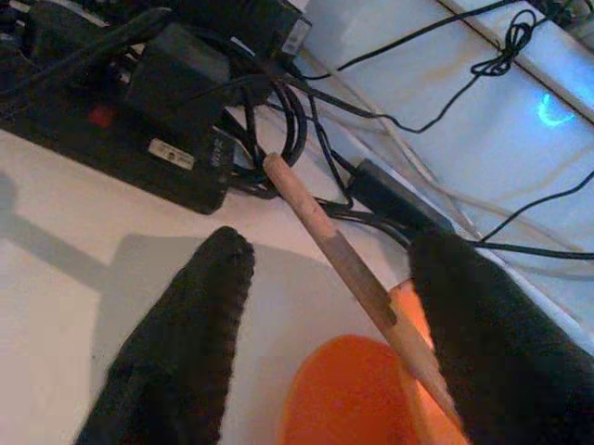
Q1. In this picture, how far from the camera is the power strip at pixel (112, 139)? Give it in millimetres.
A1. 193 mm

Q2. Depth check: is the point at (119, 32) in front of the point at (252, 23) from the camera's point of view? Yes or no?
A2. Yes

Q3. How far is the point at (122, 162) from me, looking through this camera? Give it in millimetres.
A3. 197 mm

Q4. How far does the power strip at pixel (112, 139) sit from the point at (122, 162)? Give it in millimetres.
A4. 13 mm

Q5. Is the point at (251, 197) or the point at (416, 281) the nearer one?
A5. The point at (416, 281)

